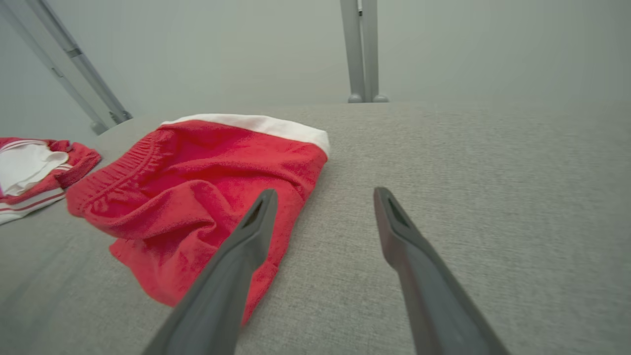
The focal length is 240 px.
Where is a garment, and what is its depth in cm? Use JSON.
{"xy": [169, 197], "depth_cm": 16.1}
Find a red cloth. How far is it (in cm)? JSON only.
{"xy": [47, 193], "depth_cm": 30.9}
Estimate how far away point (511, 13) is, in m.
0.434
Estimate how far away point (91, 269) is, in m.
0.220
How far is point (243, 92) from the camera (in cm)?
76.4
